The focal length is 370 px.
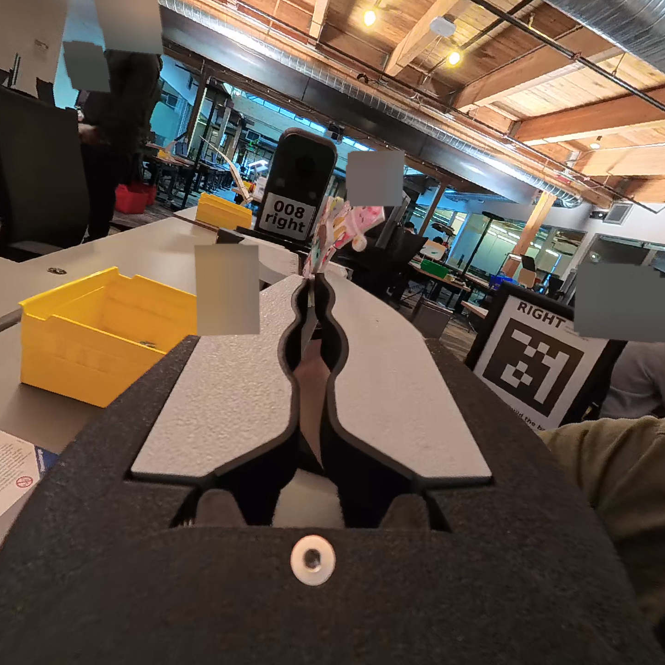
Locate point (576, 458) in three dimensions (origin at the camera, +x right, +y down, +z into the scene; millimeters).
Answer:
(250, 127, 410)

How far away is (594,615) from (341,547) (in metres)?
0.03

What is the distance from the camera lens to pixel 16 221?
1021mm

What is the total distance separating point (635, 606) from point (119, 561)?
2.70 inches

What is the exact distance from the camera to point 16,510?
303mm

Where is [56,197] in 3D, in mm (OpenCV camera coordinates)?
(-948, -467, 1184)

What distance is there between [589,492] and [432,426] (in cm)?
41.2

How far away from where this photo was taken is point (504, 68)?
448.7 cm

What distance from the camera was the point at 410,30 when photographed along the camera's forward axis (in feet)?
14.80

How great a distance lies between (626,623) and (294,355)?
7.5 cm

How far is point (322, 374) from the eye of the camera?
297mm

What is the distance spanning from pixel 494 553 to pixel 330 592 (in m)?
0.03

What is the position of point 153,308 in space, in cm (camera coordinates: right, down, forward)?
(-29.4, -4.3, 58.8)

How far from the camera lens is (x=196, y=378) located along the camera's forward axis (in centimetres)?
8.2

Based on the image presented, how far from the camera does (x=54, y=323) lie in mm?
384

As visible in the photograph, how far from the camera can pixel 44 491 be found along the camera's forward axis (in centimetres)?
6.1

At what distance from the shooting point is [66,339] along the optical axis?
1.291ft
